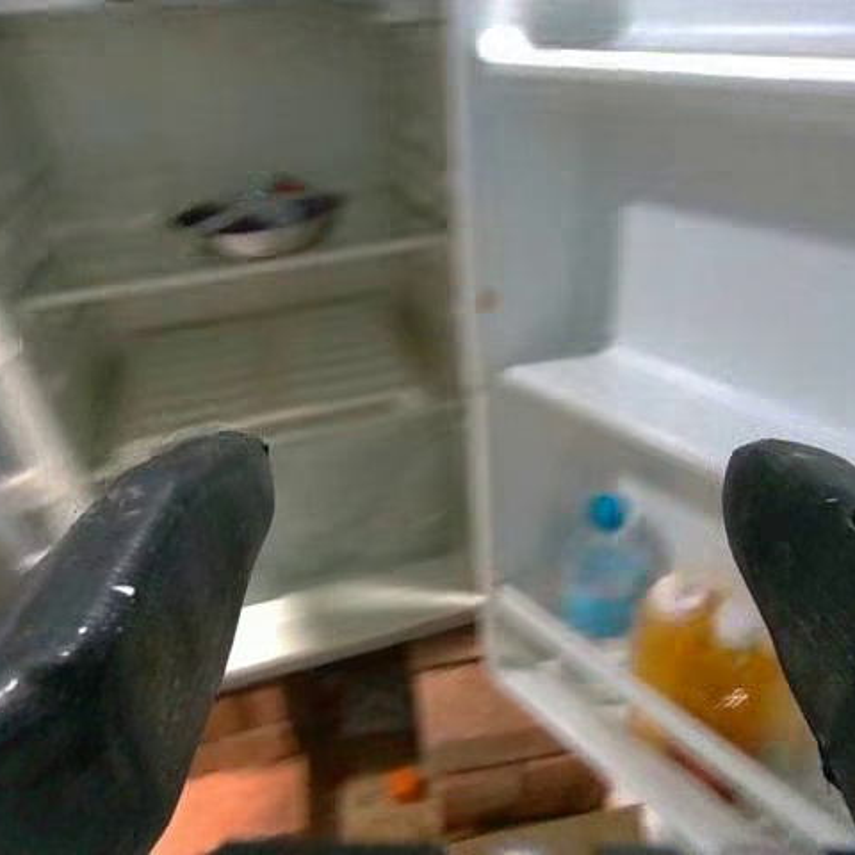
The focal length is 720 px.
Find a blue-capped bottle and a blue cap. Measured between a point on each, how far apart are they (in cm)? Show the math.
Blue-capped bottle: at (608, 561), depth ≈ 55.9 cm
Blue cap: at (608, 508), depth ≈ 54.4 cm
Gap in the image plane ≈ 4.3 cm
Depth gap = 55.9 - 54.4 = 1.5 cm
Distance = sqrt(gap in the image plane^2 + depth gap^2) = sqrt(4.3^2 + 1.5^2) = 4.6 cm
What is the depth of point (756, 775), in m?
0.487
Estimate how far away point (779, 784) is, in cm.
47.9
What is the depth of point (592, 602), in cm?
58.1
